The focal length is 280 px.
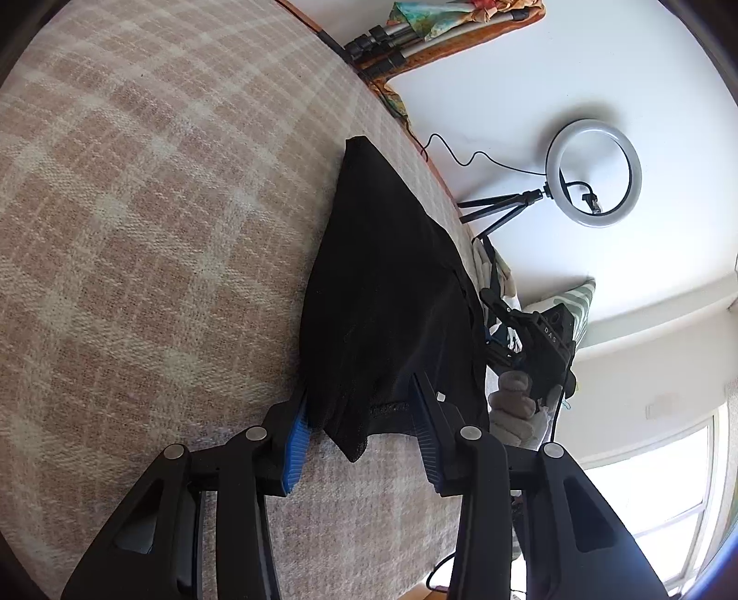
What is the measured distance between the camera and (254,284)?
113 millimetres

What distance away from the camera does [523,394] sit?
0.300 meters

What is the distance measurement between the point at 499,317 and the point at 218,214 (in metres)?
0.304

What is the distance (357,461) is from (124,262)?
0.138 metres

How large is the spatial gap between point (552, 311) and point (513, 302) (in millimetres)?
143

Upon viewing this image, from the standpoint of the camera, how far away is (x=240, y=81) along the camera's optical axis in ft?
0.413

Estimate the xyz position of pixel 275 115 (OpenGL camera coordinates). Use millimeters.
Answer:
(-57, 122, -147)

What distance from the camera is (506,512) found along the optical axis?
1.80 inches

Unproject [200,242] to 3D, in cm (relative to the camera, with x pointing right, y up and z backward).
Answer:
(-6.3, 2.4, -9.5)

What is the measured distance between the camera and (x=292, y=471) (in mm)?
72

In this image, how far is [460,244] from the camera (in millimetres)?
473

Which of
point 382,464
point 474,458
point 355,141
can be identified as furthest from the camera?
point 355,141

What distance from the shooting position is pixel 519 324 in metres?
0.297

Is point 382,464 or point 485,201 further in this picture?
point 485,201

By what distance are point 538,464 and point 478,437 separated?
0.069 ft

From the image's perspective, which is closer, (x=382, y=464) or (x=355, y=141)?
(x=382, y=464)

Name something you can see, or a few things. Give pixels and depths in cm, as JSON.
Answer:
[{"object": "plaid bedspread", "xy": [139, 231], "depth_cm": 7.4}]

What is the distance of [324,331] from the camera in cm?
13.3
